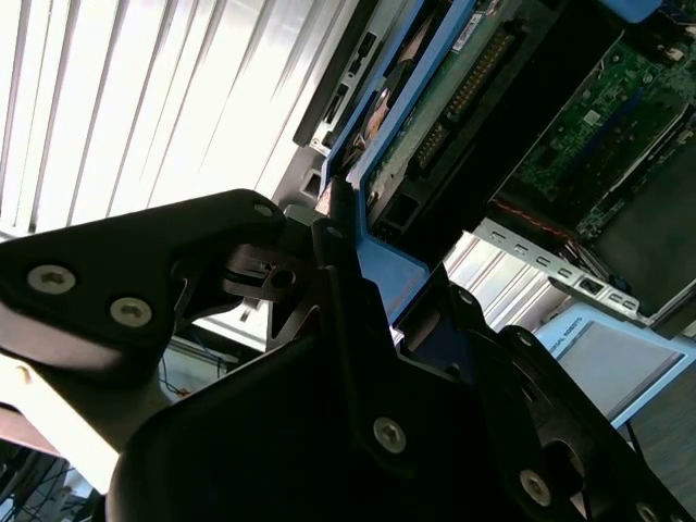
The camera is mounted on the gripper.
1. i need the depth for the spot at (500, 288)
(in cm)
55 cm
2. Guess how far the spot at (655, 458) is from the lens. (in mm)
1803 mm
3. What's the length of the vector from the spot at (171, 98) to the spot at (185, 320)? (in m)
0.41 m
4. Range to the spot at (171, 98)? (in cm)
44 cm
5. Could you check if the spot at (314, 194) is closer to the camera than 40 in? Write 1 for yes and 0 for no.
1
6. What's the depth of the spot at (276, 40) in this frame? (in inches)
16 in
